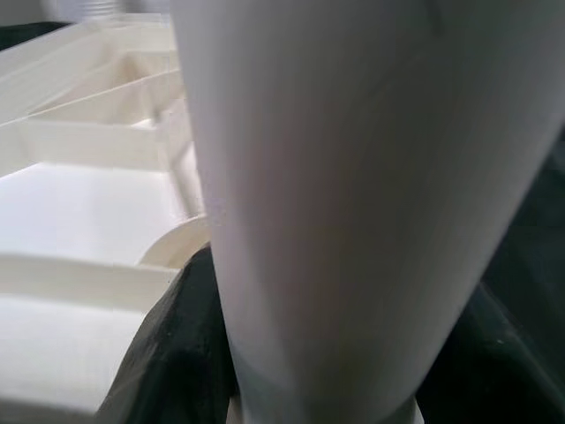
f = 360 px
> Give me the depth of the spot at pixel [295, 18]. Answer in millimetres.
42
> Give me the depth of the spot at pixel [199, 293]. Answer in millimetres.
62
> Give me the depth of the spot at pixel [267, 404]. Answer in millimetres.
62
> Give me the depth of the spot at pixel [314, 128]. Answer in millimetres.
48
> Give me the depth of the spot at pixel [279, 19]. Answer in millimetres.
42
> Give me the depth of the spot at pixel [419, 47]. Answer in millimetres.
42
